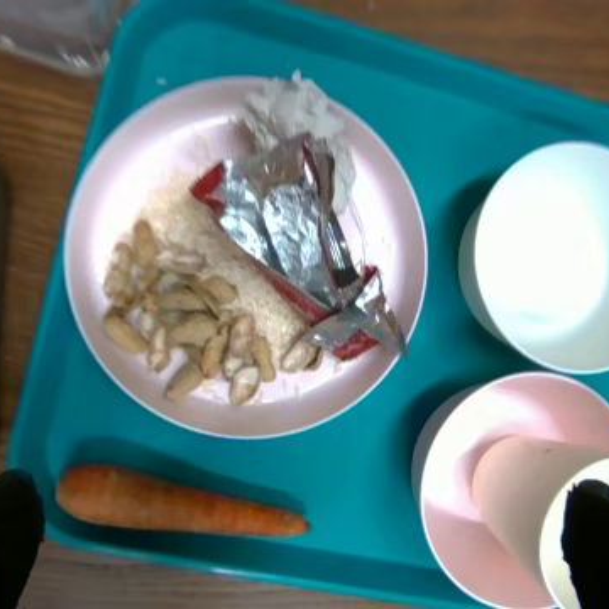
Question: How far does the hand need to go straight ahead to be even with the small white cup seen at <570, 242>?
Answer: 239 mm

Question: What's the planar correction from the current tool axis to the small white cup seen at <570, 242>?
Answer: right 159 mm, down 38 mm

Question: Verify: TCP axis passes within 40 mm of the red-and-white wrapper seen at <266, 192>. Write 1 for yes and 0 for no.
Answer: 1

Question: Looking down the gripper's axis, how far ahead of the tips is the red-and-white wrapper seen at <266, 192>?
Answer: 182 mm

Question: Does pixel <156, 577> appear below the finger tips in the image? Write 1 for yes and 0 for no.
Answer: 1

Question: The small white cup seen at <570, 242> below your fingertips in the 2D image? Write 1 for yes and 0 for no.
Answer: 0

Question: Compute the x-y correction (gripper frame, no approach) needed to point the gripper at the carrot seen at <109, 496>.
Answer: left 94 mm, down 126 mm

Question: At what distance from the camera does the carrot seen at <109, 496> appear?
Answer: 263 mm

